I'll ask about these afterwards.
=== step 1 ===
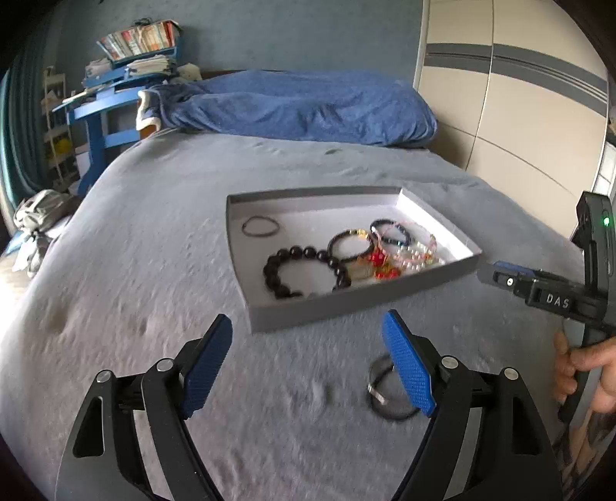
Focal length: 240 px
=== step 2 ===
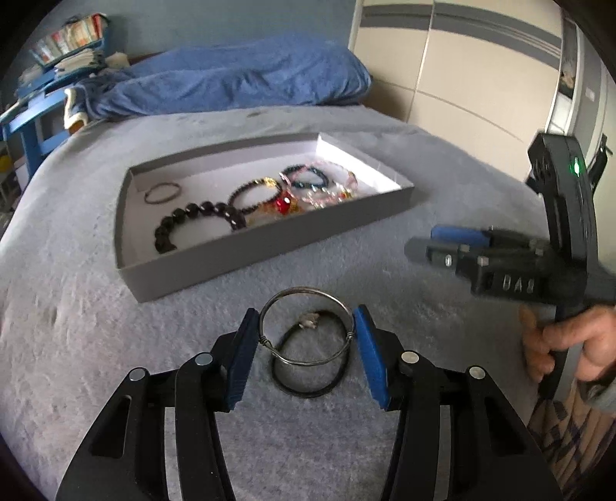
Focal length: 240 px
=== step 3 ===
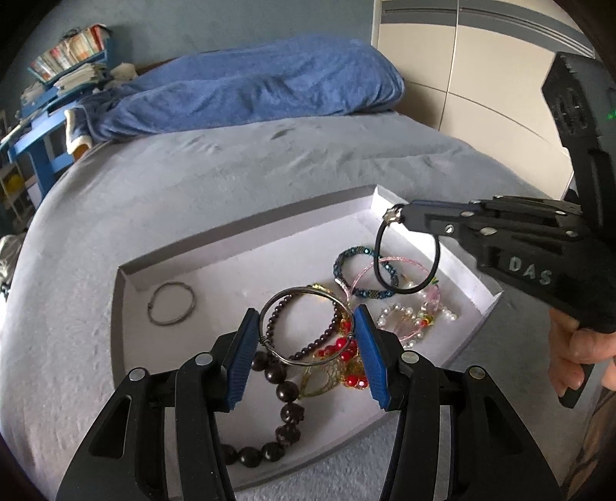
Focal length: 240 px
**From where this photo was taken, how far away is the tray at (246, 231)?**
8.5 in

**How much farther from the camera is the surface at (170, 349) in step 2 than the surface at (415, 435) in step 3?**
2.9 in

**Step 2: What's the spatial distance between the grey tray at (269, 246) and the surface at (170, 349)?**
3.9 in

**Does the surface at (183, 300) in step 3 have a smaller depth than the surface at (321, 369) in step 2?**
no

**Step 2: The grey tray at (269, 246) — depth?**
6.7 in

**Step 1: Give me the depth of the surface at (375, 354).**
6.8 in

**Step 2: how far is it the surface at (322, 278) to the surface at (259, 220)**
3.3 in

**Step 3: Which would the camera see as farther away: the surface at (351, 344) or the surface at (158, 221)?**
the surface at (158, 221)

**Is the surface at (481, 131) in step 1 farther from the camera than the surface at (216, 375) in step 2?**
yes

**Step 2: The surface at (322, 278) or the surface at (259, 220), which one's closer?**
the surface at (322, 278)

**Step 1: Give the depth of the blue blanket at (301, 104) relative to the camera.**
34.2 in

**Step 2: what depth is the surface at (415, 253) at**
6.4 in

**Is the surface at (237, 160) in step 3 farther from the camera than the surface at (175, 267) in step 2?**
yes

